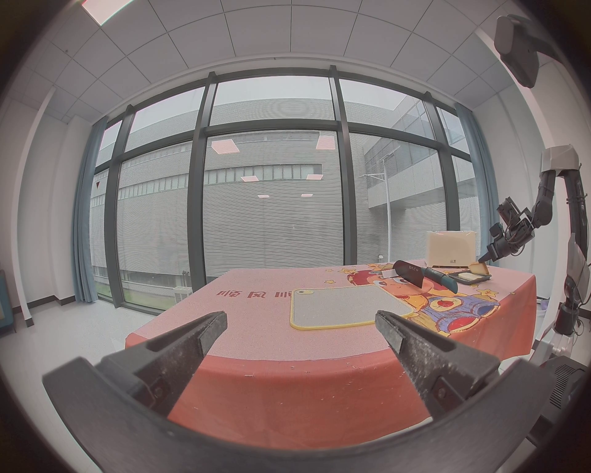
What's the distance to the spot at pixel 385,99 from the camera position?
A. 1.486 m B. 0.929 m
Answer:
A. 1.486 m
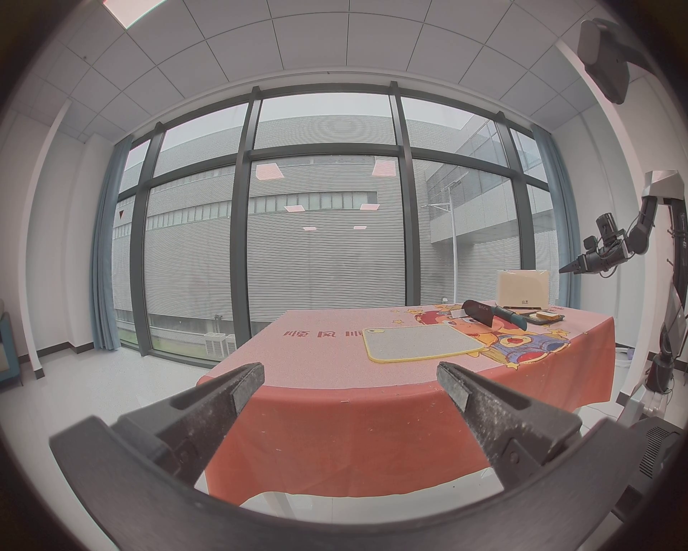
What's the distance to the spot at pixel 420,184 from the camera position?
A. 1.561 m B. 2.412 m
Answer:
A. 1.561 m
